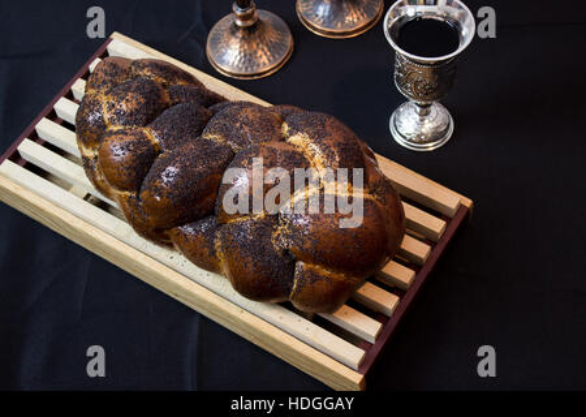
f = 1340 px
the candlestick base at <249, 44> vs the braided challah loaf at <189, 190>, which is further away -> the candlestick base
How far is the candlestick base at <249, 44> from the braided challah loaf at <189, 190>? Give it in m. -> 0.284 meters
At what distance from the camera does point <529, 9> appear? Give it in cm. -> 138.1 centimeters
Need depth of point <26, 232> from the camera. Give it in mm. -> 1317 millimeters
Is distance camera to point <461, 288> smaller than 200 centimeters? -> yes
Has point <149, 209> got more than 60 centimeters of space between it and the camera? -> yes
